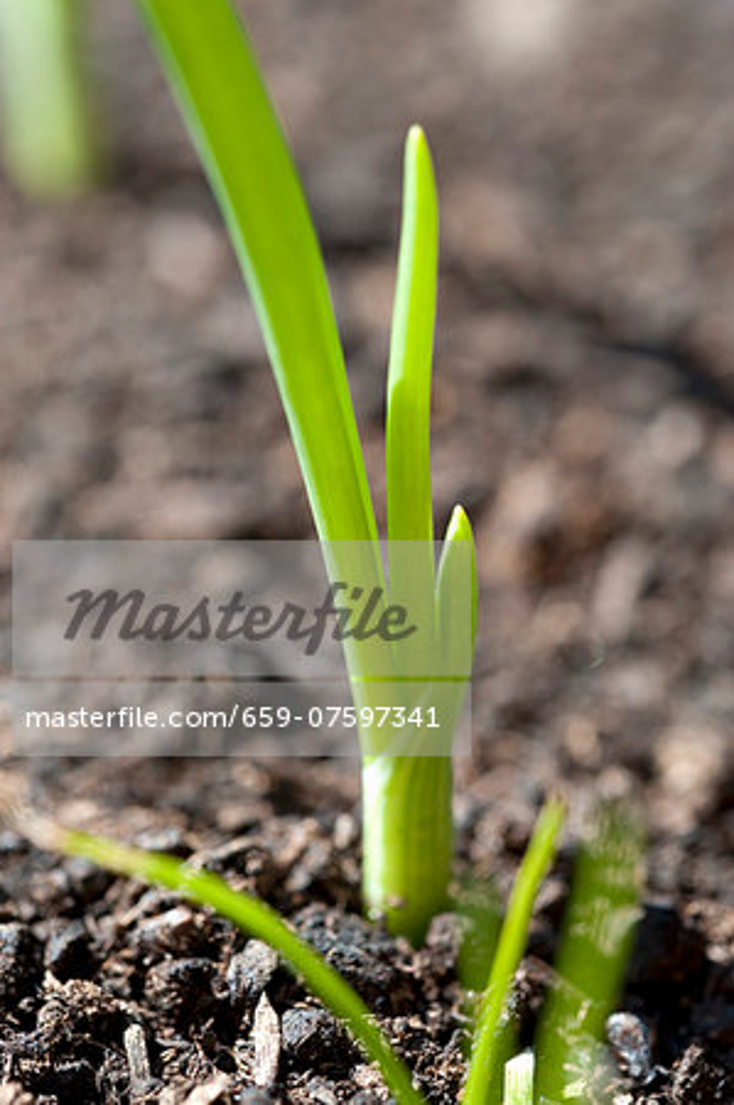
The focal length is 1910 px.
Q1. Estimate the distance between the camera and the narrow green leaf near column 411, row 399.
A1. around 15.4 centimetres

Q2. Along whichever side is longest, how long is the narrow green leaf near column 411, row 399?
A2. around 4.3 centimetres

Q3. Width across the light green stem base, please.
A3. around 0.8 centimetres

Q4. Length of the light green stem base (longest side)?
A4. around 1.6 centimetres

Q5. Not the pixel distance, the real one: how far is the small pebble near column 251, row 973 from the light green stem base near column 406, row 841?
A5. around 1.8 centimetres

